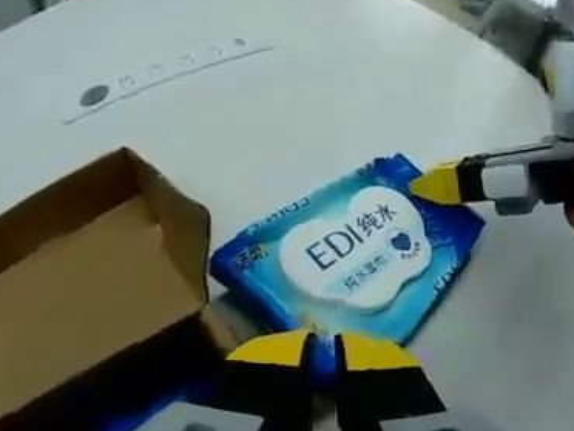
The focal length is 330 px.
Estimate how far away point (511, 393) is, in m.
0.178
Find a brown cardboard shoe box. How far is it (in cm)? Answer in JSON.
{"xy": [88, 261], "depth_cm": 15.5}
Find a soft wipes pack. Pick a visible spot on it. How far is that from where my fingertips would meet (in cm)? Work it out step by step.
Where the fingertips would meet: pixel (319, 306), depth ≈ 12.4 cm
Soft wipes pack: pixel (360, 257), depth ≈ 19.6 cm
Ahead = object depth - fingertip depth = 19.6 - 12.4 = 7.2 cm
Right of the fingertips ≈ 2.4 cm
Down from the fingertips ≈ -0.4 cm
Distance = √(ahead² + right² + down²) = √(7.2² + 2.4² + (-0.4)²) = 7.6 cm
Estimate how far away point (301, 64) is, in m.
0.400
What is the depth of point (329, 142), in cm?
31.3
